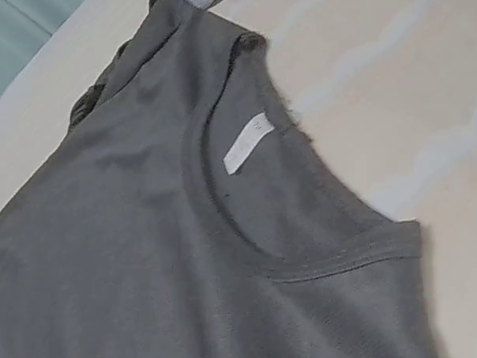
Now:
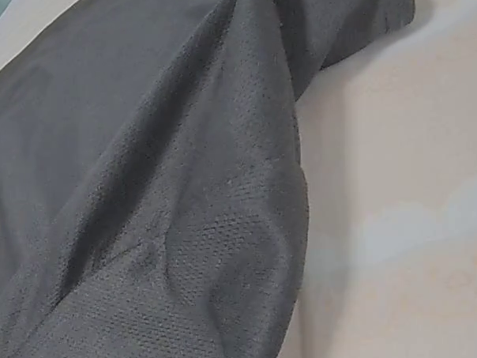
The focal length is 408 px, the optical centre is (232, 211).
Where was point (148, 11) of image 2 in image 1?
[106, 196]
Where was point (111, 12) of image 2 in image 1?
[68, 194]
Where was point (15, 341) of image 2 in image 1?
out of view
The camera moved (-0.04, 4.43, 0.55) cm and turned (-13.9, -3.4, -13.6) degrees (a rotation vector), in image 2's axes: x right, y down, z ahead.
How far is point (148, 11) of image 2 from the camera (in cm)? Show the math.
Same point in image 1: (106, 196)
Lens distortion: too large to triangulate
Depth by eye ≈ 27.0 cm
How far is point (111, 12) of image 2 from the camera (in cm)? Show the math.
Same point in image 1: (68, 194)
Lens distortion: too large to triangulate
Depth by eye ≈ 32.1 cm
